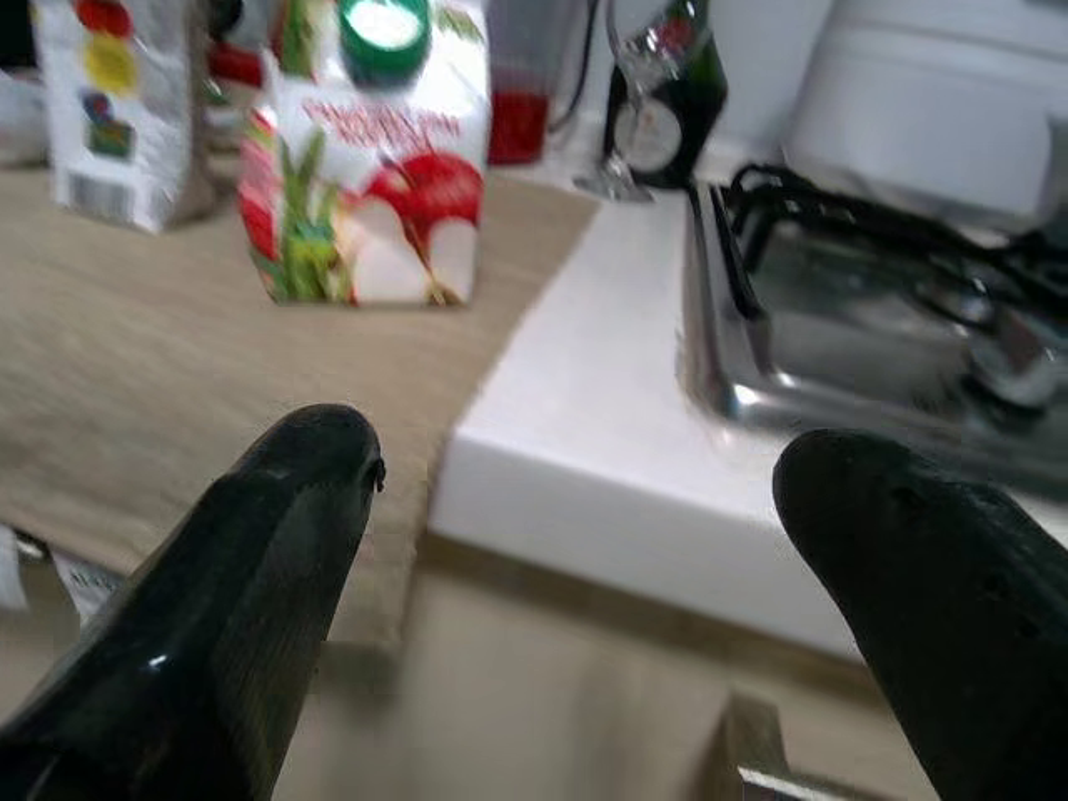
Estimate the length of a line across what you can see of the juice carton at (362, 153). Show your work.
Physical size ≈ 8.3 cm
Endpoints: (241, 153), (486, 153)
Apparent size = 486 − 241 = 245 px
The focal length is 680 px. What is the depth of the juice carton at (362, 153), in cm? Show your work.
Depth = focal length × physical size ÷ apparent size = 680 × 8.3 ÷ 245 = 23.0 cm
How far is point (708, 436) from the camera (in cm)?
19.8
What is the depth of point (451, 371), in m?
0.198
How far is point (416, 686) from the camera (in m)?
0.232
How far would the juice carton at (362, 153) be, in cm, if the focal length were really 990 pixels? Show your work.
Depth = focal length × physical size ÷ apparent size = 990 × 8.3 ÷ 245 = 33.5 cm
